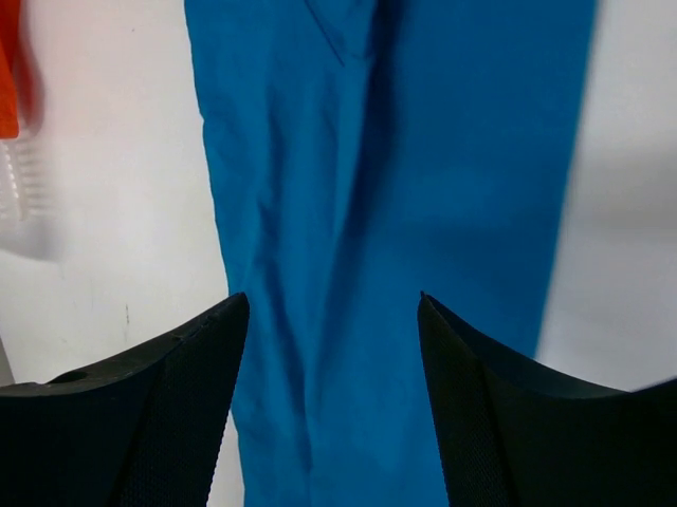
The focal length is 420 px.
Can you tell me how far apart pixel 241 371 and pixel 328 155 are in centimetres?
17.5

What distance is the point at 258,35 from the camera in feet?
0.727

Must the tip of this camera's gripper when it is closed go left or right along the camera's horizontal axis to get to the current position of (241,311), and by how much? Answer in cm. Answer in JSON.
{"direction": "left", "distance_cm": 3.0}

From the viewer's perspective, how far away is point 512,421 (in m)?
0.064

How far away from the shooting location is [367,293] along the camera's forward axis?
0.748ft

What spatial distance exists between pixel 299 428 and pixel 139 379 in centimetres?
23.4

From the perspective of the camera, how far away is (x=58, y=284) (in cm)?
42.8

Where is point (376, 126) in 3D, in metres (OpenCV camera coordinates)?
(0.014, -0.061, 0.203)

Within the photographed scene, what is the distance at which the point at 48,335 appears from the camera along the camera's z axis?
0.474 metres

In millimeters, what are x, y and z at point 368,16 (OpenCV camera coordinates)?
(9, -103, 181)

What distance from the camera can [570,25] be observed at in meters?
0.156

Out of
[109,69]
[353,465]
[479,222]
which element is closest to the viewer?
[479,222]

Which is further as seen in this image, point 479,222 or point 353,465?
point 353,465

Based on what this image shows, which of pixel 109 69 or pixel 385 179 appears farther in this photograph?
pixel 109 69

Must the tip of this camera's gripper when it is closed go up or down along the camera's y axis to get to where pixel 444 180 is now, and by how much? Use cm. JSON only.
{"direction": "up", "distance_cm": 5.2}

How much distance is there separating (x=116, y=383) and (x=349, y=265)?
0.164m

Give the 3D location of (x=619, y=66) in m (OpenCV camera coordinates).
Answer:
(0.101, -0.069, 0.153)

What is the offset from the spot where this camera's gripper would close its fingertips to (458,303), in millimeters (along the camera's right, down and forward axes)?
(61, 7, 56)

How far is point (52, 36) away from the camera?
324 mm

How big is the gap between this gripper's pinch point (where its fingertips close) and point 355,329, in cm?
9.3

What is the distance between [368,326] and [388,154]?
0.312 feet

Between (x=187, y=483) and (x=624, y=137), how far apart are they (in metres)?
0.185

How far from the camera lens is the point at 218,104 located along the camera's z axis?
0.811 feet

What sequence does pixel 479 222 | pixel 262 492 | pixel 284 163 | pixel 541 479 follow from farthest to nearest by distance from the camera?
pixel 262 492 > pixel 284 163 > pixel 479 222 > pixel 541 479

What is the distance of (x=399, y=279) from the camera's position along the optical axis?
0.711 ft

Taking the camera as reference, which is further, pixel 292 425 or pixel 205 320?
pixel 292 425

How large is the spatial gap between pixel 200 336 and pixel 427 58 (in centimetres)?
15.0
